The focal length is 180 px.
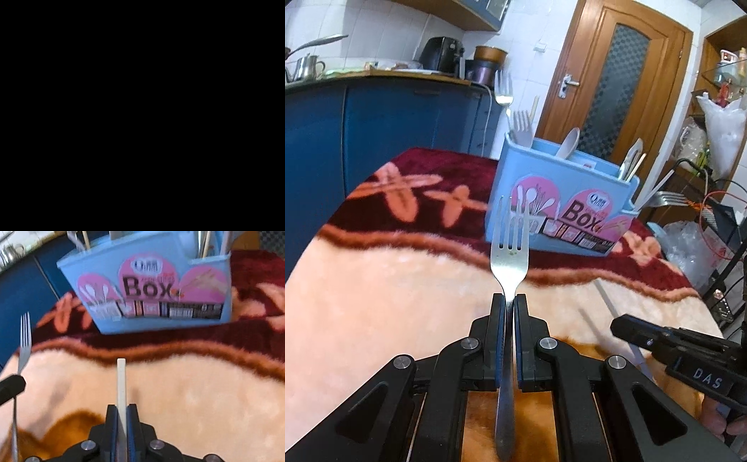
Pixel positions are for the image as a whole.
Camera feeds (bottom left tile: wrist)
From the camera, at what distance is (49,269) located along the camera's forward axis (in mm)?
641

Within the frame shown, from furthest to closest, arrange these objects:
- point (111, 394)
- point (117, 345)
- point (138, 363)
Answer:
point (117, 345), point (138, 363), point (111, 394)

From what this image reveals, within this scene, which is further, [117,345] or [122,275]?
[117,345]

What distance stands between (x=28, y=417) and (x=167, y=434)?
16.2cm

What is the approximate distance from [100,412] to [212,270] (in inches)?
6.71

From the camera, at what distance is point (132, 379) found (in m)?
0.17

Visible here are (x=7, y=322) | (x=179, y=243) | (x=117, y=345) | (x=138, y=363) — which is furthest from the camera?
(x=7, y=322)

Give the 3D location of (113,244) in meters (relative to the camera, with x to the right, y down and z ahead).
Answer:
(-0.024, -0.098, 0.154)

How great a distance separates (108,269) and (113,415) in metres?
0.14

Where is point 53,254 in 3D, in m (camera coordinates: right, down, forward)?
(-0.358, -0.399, 0.632)

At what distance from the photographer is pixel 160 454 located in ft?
0.23

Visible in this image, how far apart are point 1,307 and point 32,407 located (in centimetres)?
58.5

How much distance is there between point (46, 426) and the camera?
15.8 centimetres

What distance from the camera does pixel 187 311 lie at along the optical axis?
0.647 ft

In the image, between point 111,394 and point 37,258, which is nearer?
point 111,394

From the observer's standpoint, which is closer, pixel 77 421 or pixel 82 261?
pixel 77 421

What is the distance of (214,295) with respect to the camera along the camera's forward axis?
0.576 feet

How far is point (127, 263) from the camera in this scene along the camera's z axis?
167mm

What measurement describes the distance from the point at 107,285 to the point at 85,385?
113 mm

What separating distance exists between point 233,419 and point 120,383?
9.1 cm

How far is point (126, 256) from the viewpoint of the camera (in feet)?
0.53

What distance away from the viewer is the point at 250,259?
319 millimetres

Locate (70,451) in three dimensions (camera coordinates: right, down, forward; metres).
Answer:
(-0.030, 0.046, 0.065)
